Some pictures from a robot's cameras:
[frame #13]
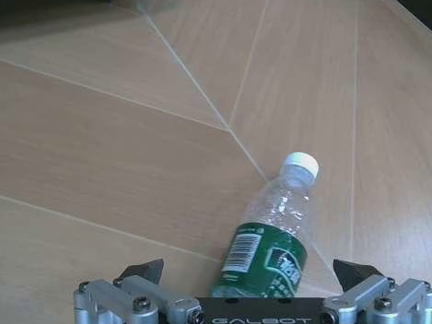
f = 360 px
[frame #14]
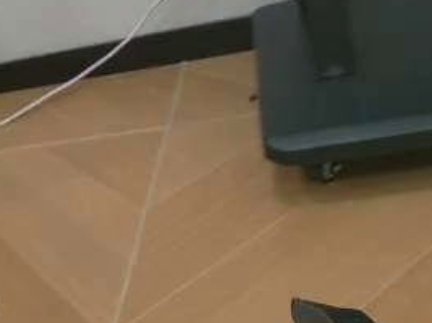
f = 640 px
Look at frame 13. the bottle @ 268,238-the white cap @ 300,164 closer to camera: bottle
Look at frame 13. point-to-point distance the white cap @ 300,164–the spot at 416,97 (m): 0.27
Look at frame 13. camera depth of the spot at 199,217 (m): 0.32
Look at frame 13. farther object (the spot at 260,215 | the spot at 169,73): spot at 169,73
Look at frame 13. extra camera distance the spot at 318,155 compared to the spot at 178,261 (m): 0.09
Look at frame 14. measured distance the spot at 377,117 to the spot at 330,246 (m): 0.13
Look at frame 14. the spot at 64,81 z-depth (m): 1.12
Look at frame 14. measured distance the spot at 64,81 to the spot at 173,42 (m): 0.21
